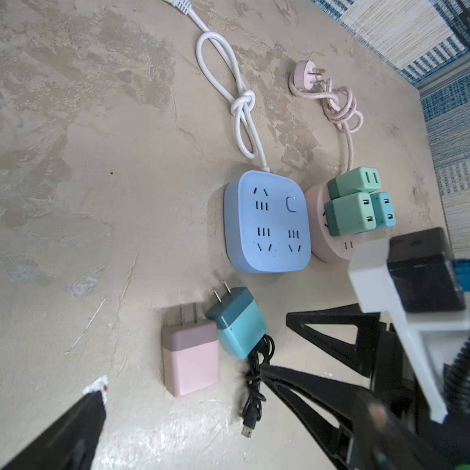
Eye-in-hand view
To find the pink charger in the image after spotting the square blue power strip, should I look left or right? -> left
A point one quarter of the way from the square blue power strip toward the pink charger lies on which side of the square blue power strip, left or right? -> left
